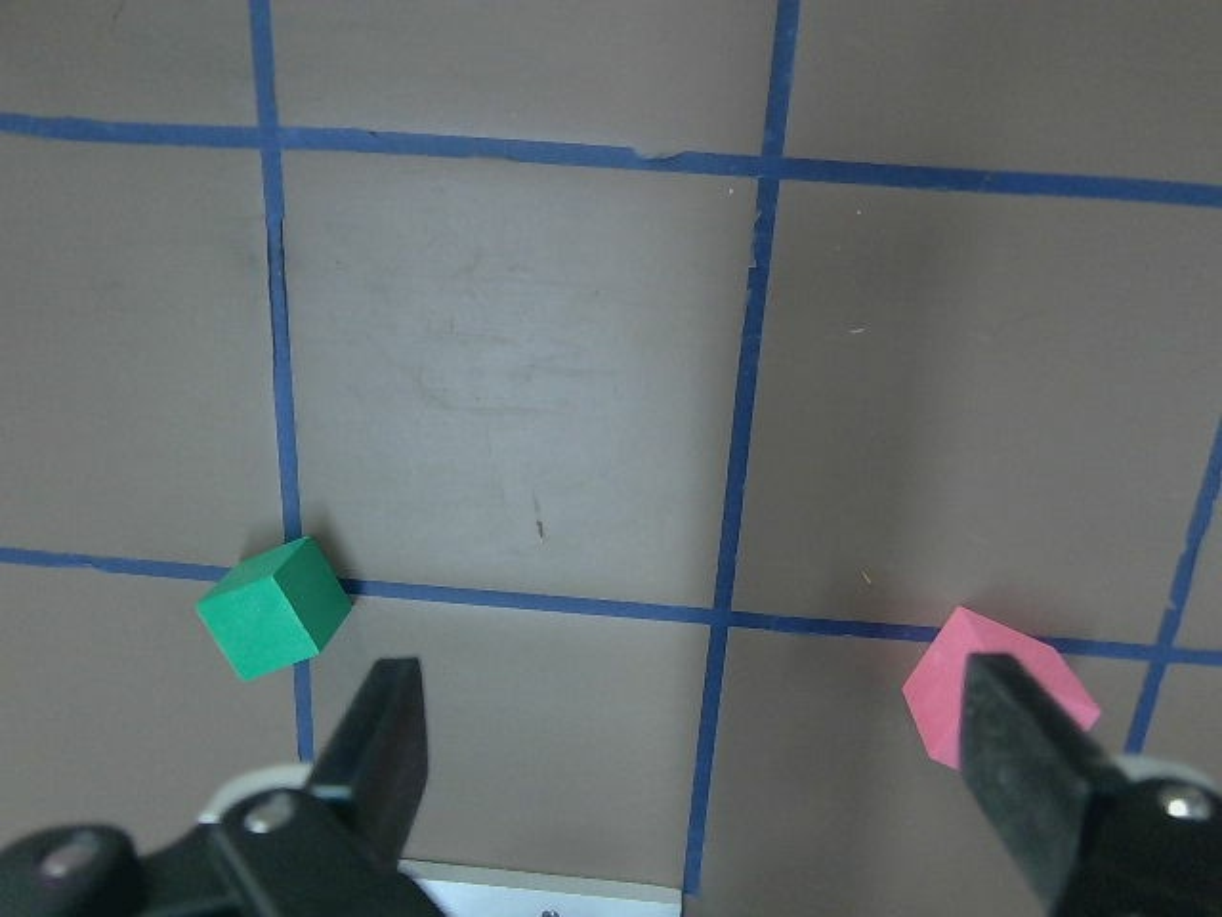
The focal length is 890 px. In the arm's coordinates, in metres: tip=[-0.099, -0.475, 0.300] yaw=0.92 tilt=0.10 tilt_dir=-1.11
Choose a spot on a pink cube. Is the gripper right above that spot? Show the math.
Pink cube: pixel (936, 682)
Going straight down, the gripper lands at: (689, 354)
Offset right in the picture ≈ 0.128 m
Offset up in the picture ≈ -0.171 m
Picture right, in the arm's axes = (cos(yaw), sin(yaw)) = (cos(0.92), sin(0.92)) = (0.606, 0.796)
Picture up, in the arm's axes = (-sin(yaw), cos(yaw)) = (-0.796, 0.606)
Move = offset right · picture right + offset up · picture up = 0.128 · (0.606, 0.796) + (-0.171) · (-0.796, 0.606) = (0.214, -0.002) m
Target = tip + move = (-0.099, -0.475) + (0.214, -0.002) = (0.115, -0.477) m
Length of the move = √(0.214² + (-0.002)²) = 0.214 m
Lined up (within 0.02 m)? 0.214 ≥ 0.02, so no
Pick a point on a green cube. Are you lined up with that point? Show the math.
Green cube: pixel (277, 606)
Going straight down, the gripper lands at: (689, 354)
Offset right in the picture ≈ -0.209 m
Offset up in the picture ≈ -0.119 m
Picture right, in the arm's axes = (cos(yaw), sin(yaw)) = (cos(0.92), sin(0.92)) = (0.606, 0.796)
Picture up, in the arm's axes = (-sin(yaw), cos(yaw)) = (-0.796, 0.606)
Move = offset right · picture right + offset up · picture up = -0.209 · (0.606, 0.796) + (-0.119) · (-0.796, 0.606) = (-0.032, -0.238) m
Target = tip + move = (-0.099, -0.475) + (-0.032, -0.238) = (-0.131, -0.713) m
Length of the move = √((-0.032)² + (-0.238)²) = 0.240 m
Lined up (within 0.02 m)? 0.240 ≥ 0.02, so no
